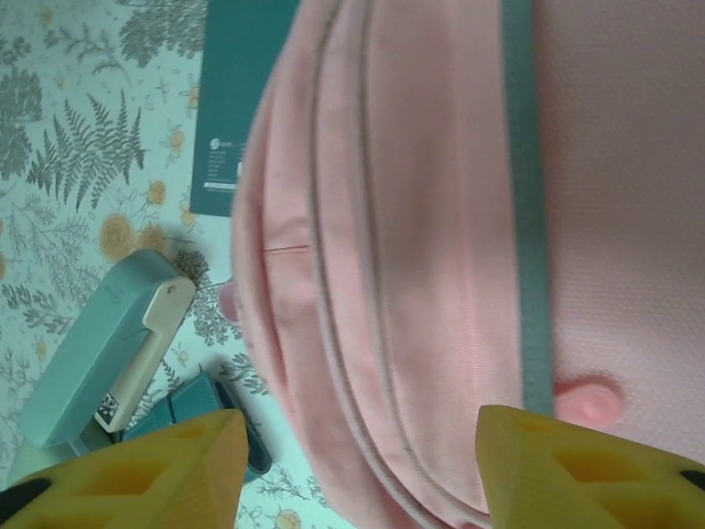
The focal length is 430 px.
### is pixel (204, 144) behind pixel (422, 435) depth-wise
Yes.

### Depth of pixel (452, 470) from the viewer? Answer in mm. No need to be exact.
157

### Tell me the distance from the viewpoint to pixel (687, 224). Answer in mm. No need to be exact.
127

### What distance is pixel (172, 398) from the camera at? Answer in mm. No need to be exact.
300

